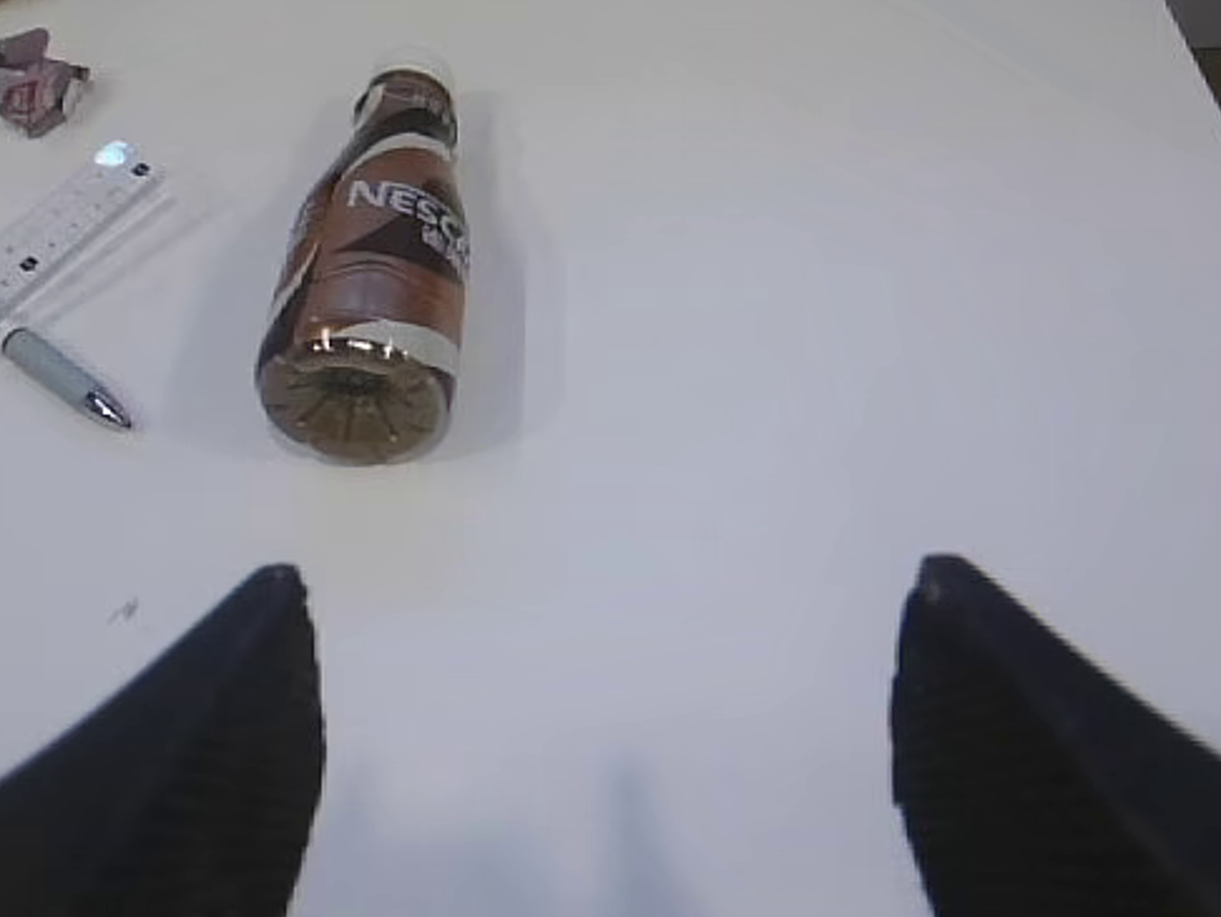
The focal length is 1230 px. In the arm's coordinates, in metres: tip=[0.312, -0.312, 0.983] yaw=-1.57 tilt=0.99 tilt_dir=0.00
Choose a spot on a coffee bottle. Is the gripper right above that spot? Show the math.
Coffee bottle: at (365, 335)
Going straight down, the gripper lands at: (586, 915)
Offset right in the image: about -0.060 m
Offset up in the image: about 0.142 m
Image right, in the arm's axes = (cos(yaw), sin(yaw)) = (cos(-1.57), sin(-1.57)) = (0.001, -1.000)
Image up, in the arm's axes = (-sin(yaw), cos(yaw)) = (1.000, 0.001)
Move = offset right * image right + offset up * image up = -0.060 * (0.001, -1.000) + 0.142 * (1.000, 0.001) = (0.142, 0.060) m
Target = tip + move = (0.312, -0.312) + (0.142, 0.060) = (0.454, -0.252) m
Distance to move = sqrt(0.142^2 + 0.060^2) = 0.154 m
Lined up (within 0.02 m)? 0.154 >= 0.02, so no
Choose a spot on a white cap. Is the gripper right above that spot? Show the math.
White cap: at (420, 59)
Going straight down, the gripper lands at: (586, 915)
Offset right in the image: about -0.058 m
Offset up in the image: about 0.287 m
Image right, in the arm's axes = (cos(yaw), sin(yaw)) = (cos(-1.57), sin(-1.57)) = (0.001, -1.000)
Image up, in the arm's axes = (-sin(yaw), cos(yaw)) = (1.000, 0.001)
Move = offset right * image right + offset up * image up = -0.058 * (0.001, -1.000) + 0.287 * (1.000, 0.001) = (0.287, 0.058) m
Target = tip + move = (0.312, -0.312) + (0.287, 0.058) = (0.599, -0.254) m
Distance to move = sqrt(0.287^2 + 0.058^2) = 0.293 m
Lined up (within 0.02 m)? 0.293 >= 0.02, so no
